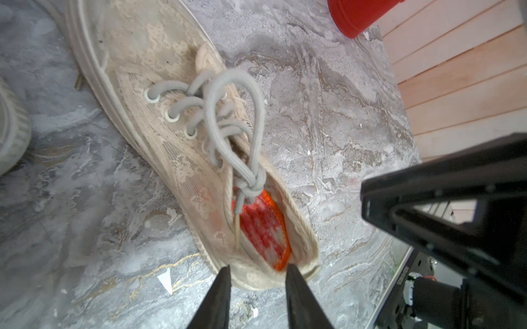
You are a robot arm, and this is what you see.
Should the robot move its gripper left or right to get away from the beige sneaker located at (145, 51)?
Right.
Which way along the image's horizontal axis does the orange-red insole located at (264, 211) need to go to meet the beige sneaker located at (145, 51)? Reply with left or right.
Left.
From what you can see on screen, is the beige sneaker located at (145, 51) up or down from the orange-red insole located at (264, 211)?
Up.
Does 3 centimeters of forward motion overshoot the beige sneaker located at (145, 51), in terms of where the gripper's fingertips end up?
No.
